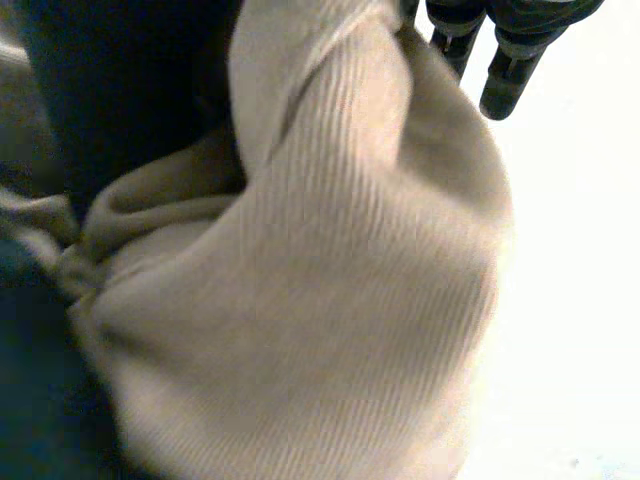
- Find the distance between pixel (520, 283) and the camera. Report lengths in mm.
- 495 mm
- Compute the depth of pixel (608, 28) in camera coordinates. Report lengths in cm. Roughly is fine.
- 54 cm
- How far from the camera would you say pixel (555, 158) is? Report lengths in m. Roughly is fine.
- 0.52 m
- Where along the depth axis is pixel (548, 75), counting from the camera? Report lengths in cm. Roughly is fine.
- 54 cm
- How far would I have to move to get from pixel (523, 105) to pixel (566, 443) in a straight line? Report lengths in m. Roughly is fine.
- 0.43 m
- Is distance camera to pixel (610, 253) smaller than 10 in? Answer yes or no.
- No
